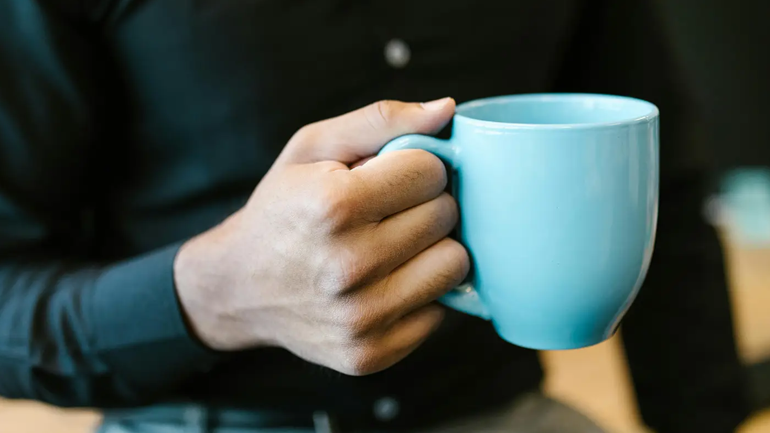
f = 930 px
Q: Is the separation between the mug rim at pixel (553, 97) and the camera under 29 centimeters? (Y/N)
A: N
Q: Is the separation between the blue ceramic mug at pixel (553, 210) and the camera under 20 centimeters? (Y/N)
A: N
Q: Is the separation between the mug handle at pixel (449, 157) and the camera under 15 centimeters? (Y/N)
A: N
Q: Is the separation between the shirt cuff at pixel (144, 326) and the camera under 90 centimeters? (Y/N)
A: Y
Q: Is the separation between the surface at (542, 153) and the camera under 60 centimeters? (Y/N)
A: Y
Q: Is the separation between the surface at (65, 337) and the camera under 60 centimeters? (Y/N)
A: Y
